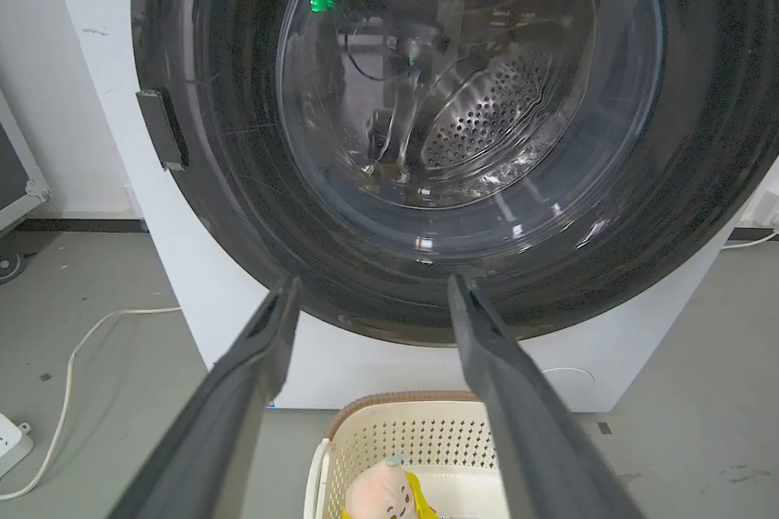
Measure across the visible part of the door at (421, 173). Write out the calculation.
True size ≈ 47.0 cm
Endpoints: (172, 173), (765, 173)
Size in pixels = 765 - 172 = 593 px
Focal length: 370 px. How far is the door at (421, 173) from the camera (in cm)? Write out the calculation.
Depth = focal length · true size / size in pixels = 370 · 47.0 / 593 = 29.3 cm
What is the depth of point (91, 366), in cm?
67.5
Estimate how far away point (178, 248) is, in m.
0.387
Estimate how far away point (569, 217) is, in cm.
35.3
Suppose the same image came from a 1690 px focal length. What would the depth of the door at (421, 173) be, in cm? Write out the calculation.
Depth = focal length · true size / size in pixels = 1690 · 47.0 / 593 = 133.9 cm
